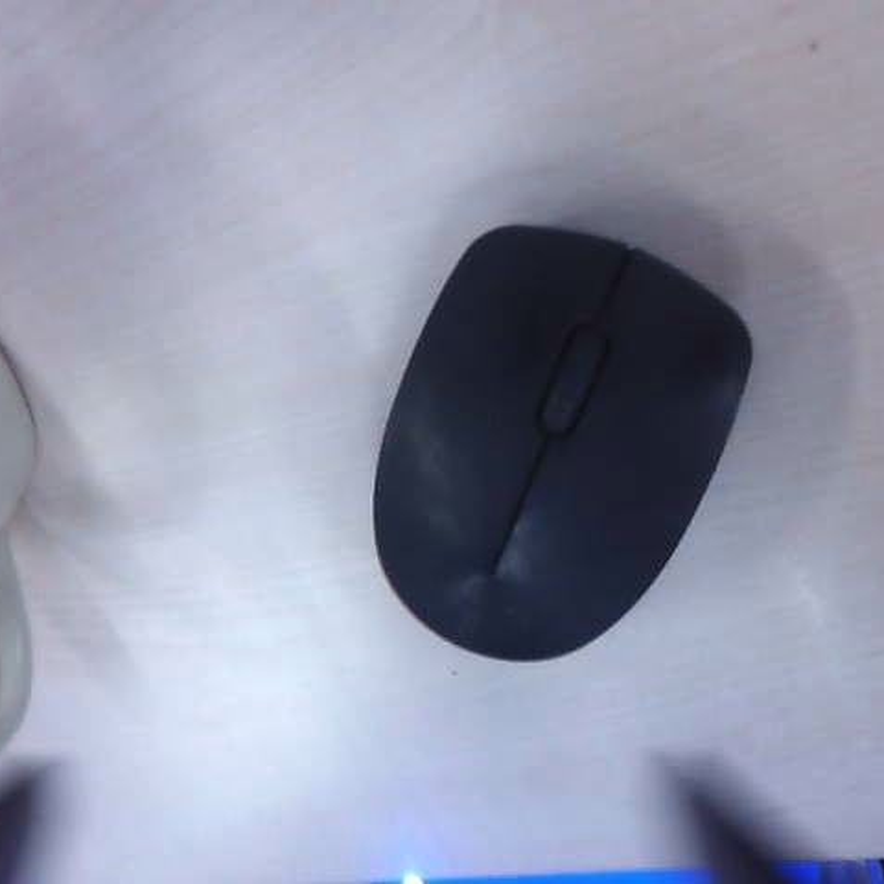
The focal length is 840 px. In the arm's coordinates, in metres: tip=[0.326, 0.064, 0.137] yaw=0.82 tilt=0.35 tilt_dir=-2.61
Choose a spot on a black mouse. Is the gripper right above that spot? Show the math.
Black mouse: pixel (569, 391)
Spot straight below the gripper: (525, 481)
Gap right in the image ≈ 0.006 m
Gap up in the image ≈ 0.018 m
Image right, in the arm's axes = (cos(yaw), sin(yaw)) = (cos(0.82), sin(0.82)) = (0.682, 0.731)
Image up, in the arm's axes = (-sin(yaw), cos(yaw)) = (-0.731, 0.682)
Move = gap right · image right + gap up · image up = 0.006 · (0.682, 0.731) + 0.018 · (-0.731, 0.682) = (-0.009, 0.017) m
Target = tip + move = (0.326, 0.064) + (-0.009, 0.017) = (0.317, 0.081) m
Distance to move = √((-0.009)² + 0.017²) = 0.019 m
Lined up (within 0.02 m)? 0.019 < 0.02, so yes
